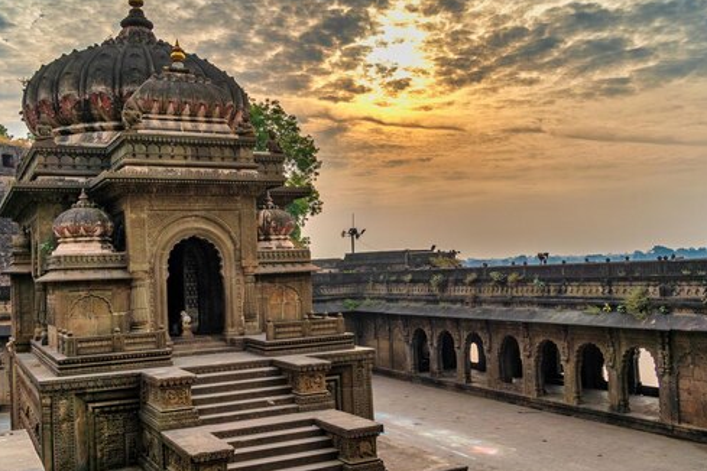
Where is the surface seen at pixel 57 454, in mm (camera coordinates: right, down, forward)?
(-5889, 4353, 13668)

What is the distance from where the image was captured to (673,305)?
65.4ft

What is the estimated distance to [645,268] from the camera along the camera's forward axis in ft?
73.0

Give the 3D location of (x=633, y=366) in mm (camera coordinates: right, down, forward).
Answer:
(10336, 4823, 25351)

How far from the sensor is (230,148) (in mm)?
17751

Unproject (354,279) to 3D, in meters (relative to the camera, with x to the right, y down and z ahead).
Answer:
(0.07, 2.24, 34.96)

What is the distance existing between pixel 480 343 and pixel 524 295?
5.32 m

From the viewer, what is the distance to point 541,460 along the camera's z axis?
57.6 feet

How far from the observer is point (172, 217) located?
1698 centimetres

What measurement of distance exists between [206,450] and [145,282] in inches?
243

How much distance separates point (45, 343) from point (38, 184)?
412 cm

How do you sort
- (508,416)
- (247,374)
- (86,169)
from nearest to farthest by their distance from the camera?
(247,374) → (86,169) → (508,416)

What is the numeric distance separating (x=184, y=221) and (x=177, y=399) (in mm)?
5269

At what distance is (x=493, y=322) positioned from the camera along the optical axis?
85.7 feet

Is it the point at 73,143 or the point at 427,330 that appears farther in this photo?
the point at 427,330

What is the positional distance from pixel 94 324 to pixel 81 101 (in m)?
7.87

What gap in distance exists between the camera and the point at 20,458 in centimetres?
693

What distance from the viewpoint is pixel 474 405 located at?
2478 cm

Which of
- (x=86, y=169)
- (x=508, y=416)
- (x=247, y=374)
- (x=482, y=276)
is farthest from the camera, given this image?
(x=482, y=276)

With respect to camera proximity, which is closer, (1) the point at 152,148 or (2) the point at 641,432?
(1) the point at 152,148

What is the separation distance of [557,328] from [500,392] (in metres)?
3.64

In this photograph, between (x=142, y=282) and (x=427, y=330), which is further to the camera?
(x=427, y=330)

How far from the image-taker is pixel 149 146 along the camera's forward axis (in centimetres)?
1686
